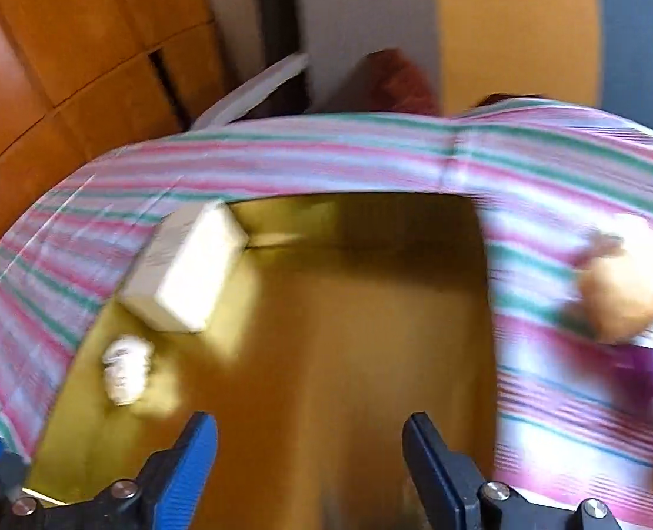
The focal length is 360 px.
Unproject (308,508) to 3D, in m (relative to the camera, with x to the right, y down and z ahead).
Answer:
(-0.009, 0.133, 0.166)

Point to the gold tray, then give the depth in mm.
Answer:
(370,382), 213 mm

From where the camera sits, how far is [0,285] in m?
0.46

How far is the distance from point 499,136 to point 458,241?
18.4cm

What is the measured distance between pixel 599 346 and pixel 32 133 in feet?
3.78

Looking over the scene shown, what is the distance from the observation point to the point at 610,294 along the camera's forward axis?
0.18 meters

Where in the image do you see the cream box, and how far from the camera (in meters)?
[188,274], 0.254 meters

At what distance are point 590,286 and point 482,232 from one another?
3.38 inches

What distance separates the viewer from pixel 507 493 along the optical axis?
6.4 cm

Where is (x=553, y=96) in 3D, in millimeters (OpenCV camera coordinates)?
(516, -410, 646)

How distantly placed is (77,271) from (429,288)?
0.42m

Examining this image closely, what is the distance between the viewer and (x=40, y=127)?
694 millimetres

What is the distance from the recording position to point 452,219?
0.25m

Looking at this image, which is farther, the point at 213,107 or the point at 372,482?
the point at 213,107

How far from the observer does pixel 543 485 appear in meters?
0.15

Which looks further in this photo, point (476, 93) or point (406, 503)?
point (476, 93)

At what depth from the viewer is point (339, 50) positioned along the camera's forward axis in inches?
33.20

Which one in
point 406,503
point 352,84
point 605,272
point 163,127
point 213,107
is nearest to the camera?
point 406,503

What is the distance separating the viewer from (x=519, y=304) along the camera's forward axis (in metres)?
0.23
